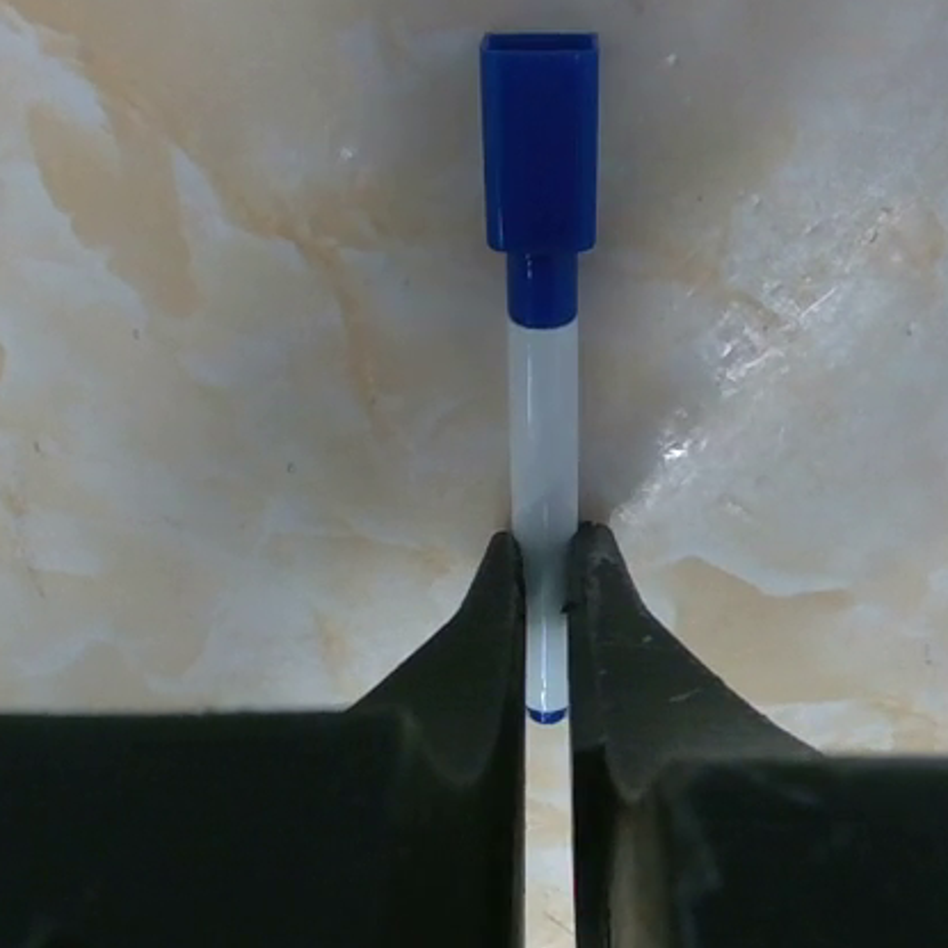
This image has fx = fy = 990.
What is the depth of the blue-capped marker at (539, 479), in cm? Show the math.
Real span ≈ 7.3 cm
Endpoints: (539, 35), (539, 720)
Apparent span = 720 - 35 = 685 px
Depth = focal length · real span / apparent span = 990 · 7.3 / 685 = 10.6 cm
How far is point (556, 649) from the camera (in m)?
0.10
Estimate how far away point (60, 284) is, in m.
0.13
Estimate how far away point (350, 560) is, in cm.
15.3
